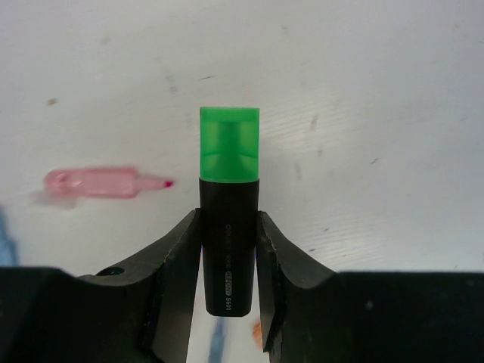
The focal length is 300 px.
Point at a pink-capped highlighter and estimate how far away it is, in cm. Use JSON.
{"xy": [122, 183], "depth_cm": 25.5}
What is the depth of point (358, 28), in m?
0.237
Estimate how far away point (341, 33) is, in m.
0.238
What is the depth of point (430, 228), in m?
0.246
